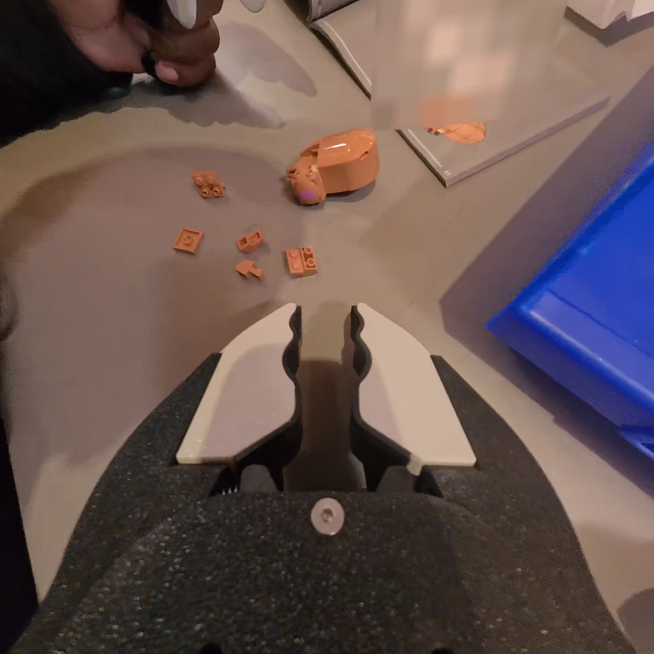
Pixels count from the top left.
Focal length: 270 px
[INFO] the point at x=9, y=379 distance to camera: 0.166 meters
[INFO] the point at x=466, y=399 depth: 0.079 meters
[INFO] the point at x=200, y=611 distance to camera: 0.039 meters
[INFO] distance camera to the point at x=117, y=258: 0.184 meters
